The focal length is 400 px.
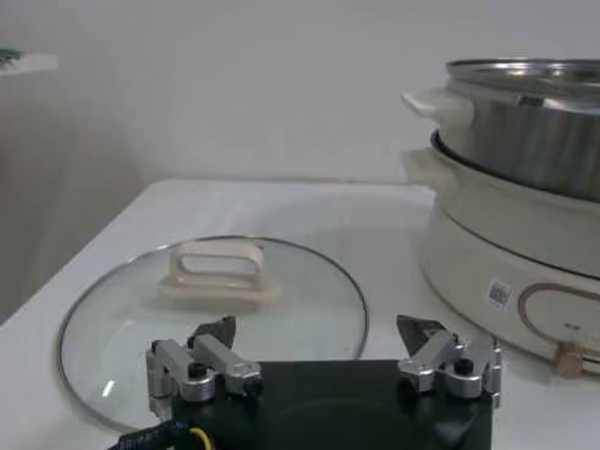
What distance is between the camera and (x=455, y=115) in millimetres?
328

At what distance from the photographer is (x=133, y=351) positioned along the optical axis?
0.338m

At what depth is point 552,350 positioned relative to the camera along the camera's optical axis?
1.033 feet

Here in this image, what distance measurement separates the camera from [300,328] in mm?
370

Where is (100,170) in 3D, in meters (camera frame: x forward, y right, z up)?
(0.720, -0.360, 0.098)

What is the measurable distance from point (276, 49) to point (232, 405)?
0.582 m

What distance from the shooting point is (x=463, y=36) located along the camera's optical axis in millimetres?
602

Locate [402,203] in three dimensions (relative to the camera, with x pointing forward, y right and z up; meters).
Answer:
(0.635, 0.162, 0.033)

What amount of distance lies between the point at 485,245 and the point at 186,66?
525 mm

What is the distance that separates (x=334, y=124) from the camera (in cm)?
66.8

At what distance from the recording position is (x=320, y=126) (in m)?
0.671

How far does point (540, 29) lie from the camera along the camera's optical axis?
23.47 inches

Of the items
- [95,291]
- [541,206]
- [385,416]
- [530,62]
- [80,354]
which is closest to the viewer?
[385,416]

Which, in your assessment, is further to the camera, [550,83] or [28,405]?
[28,405]

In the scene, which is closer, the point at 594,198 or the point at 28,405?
the point at 594,198

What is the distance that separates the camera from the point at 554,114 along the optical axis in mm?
263

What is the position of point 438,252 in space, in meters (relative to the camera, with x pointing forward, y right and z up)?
(0.395, 0.136, -0.027)

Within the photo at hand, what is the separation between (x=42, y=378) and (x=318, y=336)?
22.7cm

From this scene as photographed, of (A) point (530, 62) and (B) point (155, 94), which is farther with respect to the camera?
(B) point (155, 94)

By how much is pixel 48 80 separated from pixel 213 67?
10.90 inches

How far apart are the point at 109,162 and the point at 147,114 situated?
118 mm

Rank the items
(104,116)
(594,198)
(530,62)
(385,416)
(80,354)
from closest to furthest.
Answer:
1. (385,416)
2. (594,198)
3. (80,354)
4. (530,62)
5. (104,116)

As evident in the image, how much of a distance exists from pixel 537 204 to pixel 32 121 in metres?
0.763
